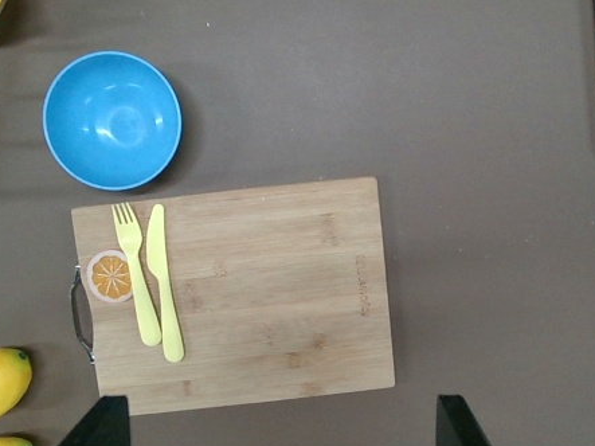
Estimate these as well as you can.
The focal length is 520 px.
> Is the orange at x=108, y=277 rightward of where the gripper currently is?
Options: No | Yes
No
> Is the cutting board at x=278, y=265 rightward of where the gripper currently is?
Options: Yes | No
No
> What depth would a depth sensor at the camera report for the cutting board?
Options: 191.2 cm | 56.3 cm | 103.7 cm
56.3 cm
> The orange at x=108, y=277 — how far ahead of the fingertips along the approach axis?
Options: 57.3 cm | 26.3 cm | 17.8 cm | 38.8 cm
38.8 cm
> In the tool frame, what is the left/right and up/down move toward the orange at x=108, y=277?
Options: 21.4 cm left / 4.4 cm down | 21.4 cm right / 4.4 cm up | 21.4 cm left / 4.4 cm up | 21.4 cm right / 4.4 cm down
21.4 cm left / 4.4 cm down
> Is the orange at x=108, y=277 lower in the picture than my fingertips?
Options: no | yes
no
